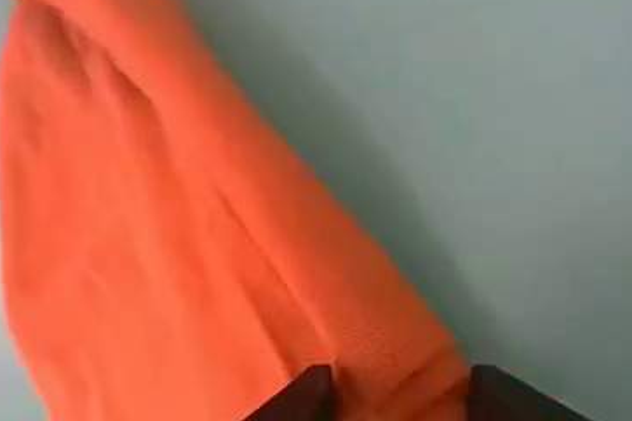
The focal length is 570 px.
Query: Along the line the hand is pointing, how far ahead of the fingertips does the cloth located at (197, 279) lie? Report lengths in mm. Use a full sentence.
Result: The along-axis distance from the fingertips to the cloth located at (197, 279) works out to 43 mm.
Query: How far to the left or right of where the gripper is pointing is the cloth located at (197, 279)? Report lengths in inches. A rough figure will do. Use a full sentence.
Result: The lateral shift required before the jaws line up with the cloth located at (197, 279) is 2 in to the left.
